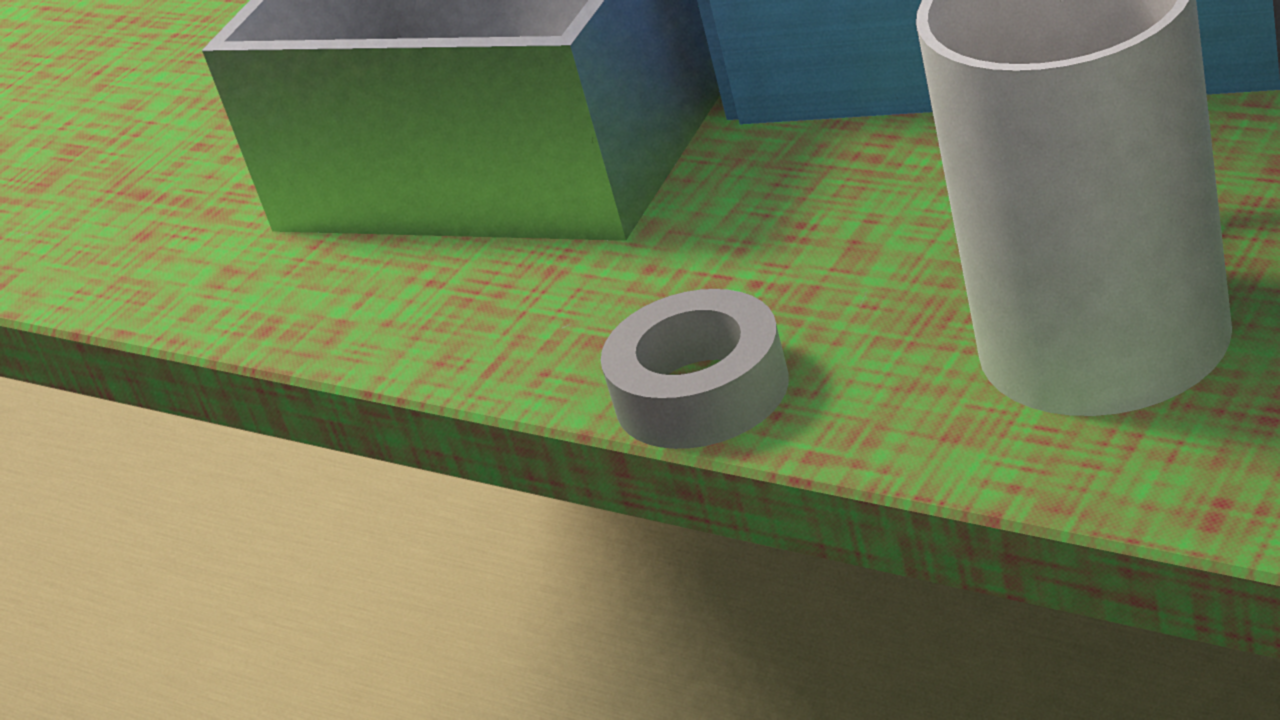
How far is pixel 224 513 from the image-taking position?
1918 mm

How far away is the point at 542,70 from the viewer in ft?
2.459

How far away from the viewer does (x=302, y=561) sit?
1841 millimetres

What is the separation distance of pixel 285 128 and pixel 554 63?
4.52 inches

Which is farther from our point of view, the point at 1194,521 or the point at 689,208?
the point at 689,208

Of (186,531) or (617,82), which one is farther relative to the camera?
(186,531)

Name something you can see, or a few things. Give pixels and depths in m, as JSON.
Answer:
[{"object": "bin", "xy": [463, 112], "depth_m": 0.773}]

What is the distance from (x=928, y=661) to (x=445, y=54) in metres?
0.919

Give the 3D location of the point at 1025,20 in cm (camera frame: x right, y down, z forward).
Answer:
(10.8, -9.5, 65.5)

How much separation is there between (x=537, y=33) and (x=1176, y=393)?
0.325m

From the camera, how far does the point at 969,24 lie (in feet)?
2.123

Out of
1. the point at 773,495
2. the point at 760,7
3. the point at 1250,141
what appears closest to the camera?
the point at 773,495

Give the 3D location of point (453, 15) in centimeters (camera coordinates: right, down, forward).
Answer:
(-7.1, -13.1, 88.9)

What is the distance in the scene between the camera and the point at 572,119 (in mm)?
758

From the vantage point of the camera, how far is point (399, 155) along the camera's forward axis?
2.612 ft

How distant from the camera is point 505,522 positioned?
182.0cm

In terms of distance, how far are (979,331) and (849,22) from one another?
16.5 cm

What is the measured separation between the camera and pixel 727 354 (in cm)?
71.1
